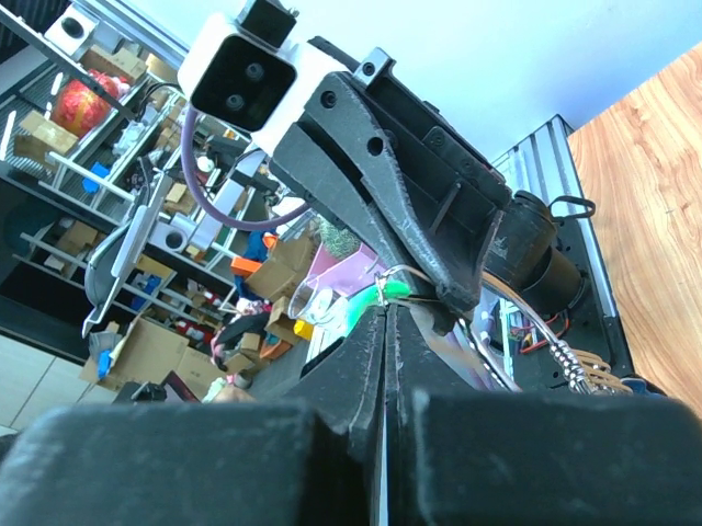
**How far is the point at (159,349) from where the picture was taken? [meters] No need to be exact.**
around 3.65 meters

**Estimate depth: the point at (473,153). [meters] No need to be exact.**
around 0.21 meters

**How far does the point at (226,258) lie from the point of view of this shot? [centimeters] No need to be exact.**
around 427 centimeters

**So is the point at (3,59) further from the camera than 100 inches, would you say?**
yes

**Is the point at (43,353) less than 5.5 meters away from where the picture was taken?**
yes

